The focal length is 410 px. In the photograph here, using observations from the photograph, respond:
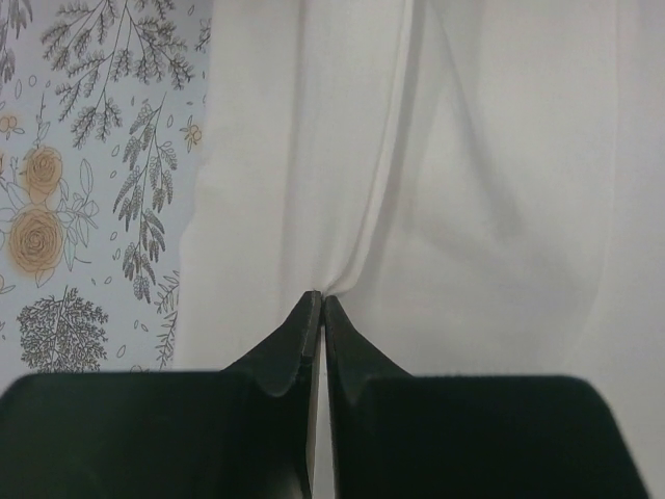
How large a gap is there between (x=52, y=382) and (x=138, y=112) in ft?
0.74

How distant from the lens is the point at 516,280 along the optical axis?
17.2 cm

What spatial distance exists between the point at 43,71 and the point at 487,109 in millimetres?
250

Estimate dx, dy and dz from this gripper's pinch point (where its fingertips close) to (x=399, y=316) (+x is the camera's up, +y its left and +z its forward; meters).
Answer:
(-0.010, -0.035, 0.034)

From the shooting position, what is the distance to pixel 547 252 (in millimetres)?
170

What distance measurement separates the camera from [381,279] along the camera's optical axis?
0.609ft

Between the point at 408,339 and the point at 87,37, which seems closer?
the point at 408,339

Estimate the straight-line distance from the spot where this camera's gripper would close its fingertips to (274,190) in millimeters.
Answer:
77

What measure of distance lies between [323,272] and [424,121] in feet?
0.27

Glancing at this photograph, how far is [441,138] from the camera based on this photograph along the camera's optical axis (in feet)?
0.59

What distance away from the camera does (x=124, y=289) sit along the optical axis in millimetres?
222

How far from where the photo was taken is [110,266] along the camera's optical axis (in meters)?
0.23

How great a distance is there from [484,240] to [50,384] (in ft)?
0.55

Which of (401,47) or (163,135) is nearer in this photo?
(401,47)

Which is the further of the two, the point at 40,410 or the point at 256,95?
the point at 256,95

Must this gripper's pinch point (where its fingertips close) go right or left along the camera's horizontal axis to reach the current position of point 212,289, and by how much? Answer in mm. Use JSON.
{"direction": "left", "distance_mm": 56}

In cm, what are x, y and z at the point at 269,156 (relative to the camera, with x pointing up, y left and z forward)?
(4.9, 2.7, 20.5)

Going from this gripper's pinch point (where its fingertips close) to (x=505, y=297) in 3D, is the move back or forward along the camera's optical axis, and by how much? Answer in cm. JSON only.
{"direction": "forward", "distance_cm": 2.4}

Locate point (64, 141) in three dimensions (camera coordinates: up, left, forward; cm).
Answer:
(6.5, 15.1, 23.4)

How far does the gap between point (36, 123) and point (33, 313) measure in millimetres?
112

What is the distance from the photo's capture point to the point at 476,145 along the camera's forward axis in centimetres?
17.8

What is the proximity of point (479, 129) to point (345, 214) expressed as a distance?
70 mm

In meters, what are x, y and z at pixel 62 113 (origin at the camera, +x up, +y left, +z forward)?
(0.081, 0.152, 0.235)

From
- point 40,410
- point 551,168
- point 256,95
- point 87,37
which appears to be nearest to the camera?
point 40,410

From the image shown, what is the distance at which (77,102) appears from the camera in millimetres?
233

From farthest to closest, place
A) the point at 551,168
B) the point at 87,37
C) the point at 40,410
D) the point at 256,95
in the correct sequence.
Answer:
the point at 87,37, the point at 256,95, the point at 551,168, the point at 40,410

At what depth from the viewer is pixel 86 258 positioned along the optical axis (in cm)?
22.8
